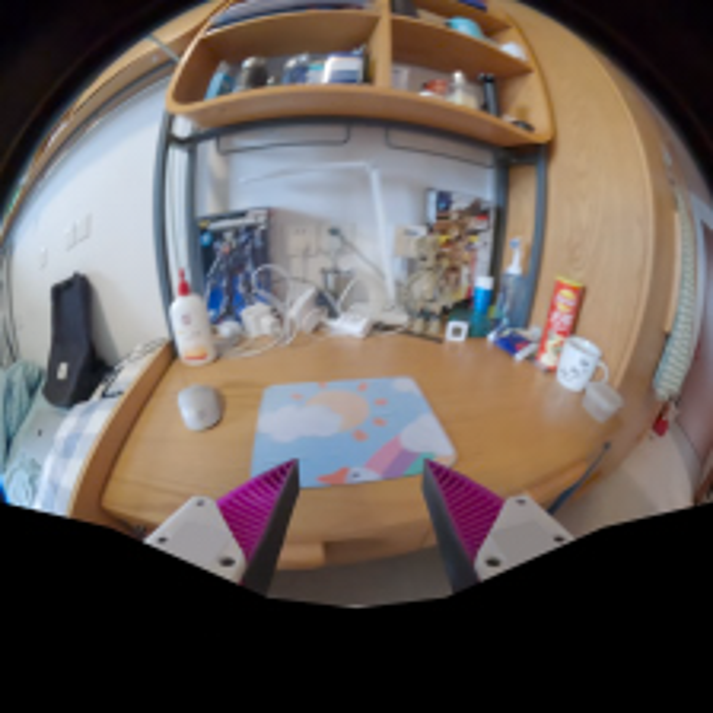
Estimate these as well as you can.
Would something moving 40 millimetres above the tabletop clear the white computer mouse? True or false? True.
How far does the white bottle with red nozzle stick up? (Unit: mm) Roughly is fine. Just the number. 112
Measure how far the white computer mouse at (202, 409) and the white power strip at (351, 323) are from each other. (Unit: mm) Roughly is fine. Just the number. 341
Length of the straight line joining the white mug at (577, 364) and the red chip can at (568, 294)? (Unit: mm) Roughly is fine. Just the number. 140
